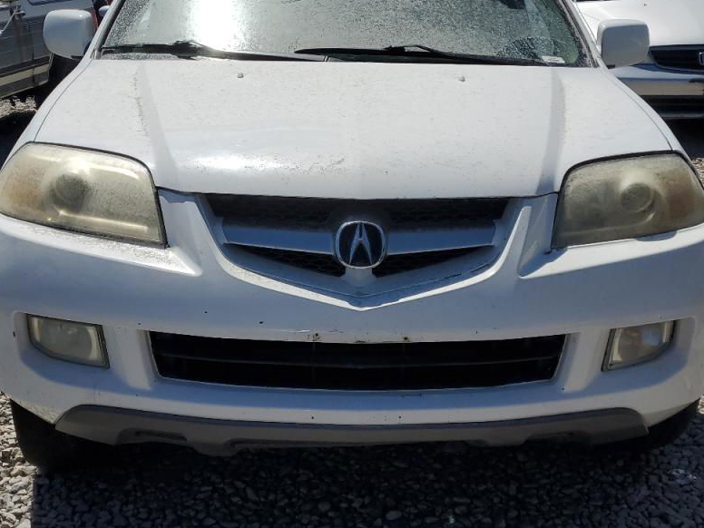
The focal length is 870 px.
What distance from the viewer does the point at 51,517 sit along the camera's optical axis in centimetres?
245

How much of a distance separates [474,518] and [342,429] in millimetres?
676

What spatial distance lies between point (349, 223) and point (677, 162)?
0.92 m

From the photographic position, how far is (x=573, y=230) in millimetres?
2086

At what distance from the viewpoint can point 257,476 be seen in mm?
2629

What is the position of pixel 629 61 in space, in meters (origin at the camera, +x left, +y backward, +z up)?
(-1.05, -3.31, 0.77)

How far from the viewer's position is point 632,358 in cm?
211

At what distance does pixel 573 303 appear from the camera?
198cm

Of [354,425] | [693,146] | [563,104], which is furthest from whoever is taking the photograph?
[693,146]

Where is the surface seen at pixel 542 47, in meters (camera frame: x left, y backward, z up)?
(-0.65, -2.94, 0.73)

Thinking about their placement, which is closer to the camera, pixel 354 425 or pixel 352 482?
pixel 354 425

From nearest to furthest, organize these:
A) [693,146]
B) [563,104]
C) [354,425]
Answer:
[354,425], [563,104], [693,146]

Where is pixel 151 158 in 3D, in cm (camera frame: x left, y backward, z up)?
(49, -212, 26)

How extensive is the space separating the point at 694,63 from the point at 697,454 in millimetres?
4928

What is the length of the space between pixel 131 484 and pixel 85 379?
0.65 metres

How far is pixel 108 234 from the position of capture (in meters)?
2.07

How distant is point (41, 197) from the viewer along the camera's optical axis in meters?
2.16

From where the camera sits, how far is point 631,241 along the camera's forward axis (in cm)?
210

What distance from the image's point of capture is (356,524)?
2418 millimetres

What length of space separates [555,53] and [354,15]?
2.27ft

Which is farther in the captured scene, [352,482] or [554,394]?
[352,482]

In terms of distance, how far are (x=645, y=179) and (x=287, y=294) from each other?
3.17 ft

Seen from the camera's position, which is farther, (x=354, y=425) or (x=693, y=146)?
(x=693, y=146)
